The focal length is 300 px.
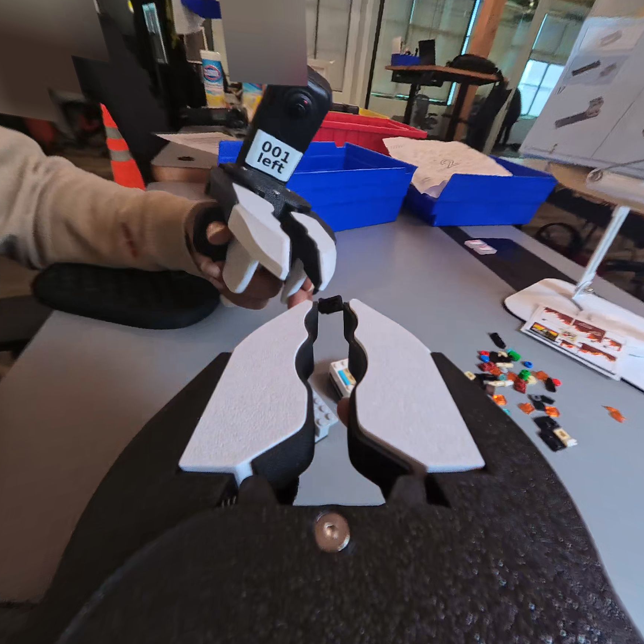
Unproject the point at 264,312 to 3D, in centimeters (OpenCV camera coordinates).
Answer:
(-6.2, -1.1, 32.9)

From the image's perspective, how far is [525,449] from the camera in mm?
65

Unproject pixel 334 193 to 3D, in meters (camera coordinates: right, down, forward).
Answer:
(0.020, -0.199, 0.460)

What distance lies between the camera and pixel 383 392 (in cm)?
8.1

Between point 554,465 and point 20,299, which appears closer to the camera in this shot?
point 554,465

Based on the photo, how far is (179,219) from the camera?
0.291 m

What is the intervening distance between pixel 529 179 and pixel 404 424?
0.696 meters

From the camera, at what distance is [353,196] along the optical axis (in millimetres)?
484

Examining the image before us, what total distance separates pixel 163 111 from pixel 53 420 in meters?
1.343

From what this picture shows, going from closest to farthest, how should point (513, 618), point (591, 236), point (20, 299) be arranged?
point (513, 618), point (20, 299), point (591, 236)

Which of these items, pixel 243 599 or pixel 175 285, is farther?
pixel 175 285

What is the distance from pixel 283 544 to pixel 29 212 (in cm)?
41.2

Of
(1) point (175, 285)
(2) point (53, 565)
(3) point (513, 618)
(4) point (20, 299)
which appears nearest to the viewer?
(3) point (513, 618)

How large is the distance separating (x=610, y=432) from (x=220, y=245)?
350mm

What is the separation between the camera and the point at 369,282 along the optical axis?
1.306 feet

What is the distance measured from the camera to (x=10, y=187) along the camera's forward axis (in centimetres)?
29.4

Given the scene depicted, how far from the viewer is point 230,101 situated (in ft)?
4.736

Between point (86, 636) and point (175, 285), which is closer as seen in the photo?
point (86, 636)

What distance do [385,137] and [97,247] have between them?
2.283ft

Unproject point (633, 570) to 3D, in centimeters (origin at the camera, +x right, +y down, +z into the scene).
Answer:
(18.6, 14.8, 17.1)

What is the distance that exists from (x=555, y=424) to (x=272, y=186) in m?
0.302

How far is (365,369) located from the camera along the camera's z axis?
88 mm

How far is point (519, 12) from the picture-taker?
14.765ft
